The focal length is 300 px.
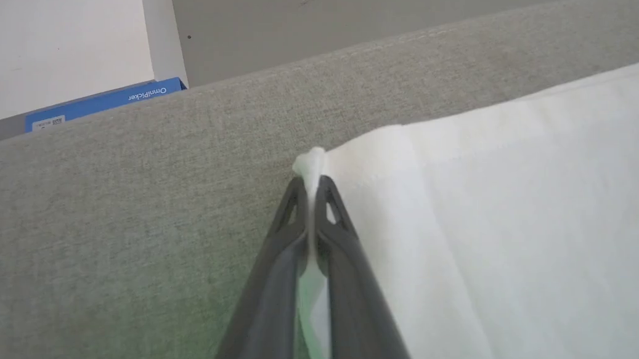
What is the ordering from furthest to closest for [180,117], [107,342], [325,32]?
1. [325,32]
2. [180,117]
3. [107,342]

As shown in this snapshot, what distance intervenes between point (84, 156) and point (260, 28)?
51.4 cm

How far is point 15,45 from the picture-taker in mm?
331

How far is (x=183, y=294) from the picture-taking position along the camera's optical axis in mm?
100

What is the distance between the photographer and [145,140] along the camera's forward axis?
0.113 m

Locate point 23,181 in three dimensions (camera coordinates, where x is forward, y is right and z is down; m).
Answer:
(0.107, -0.114, 0.001)

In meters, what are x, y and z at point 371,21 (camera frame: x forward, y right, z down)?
(0.566, 0.098, -0.302)

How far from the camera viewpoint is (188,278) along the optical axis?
0.331ft

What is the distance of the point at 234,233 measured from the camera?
0.105 meters

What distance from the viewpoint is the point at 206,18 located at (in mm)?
545

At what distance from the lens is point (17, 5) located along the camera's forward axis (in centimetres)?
34.4

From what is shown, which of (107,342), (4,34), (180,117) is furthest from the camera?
(4,34)

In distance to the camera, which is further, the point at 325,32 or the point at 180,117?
the point at 325,32

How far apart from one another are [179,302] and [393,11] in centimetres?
62.2

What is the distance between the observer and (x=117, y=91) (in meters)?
0.335

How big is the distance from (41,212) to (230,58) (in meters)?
0.507

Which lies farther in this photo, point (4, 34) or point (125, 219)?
point (4, 34)

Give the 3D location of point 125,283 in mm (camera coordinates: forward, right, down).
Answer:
(99, -66, 36)

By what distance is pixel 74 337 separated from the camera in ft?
0.311

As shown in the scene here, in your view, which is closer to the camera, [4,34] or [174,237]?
[174,237]

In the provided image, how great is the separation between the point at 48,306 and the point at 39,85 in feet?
1.191

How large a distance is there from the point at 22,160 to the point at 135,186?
5.2 cm

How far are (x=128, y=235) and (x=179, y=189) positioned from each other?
0.077ft
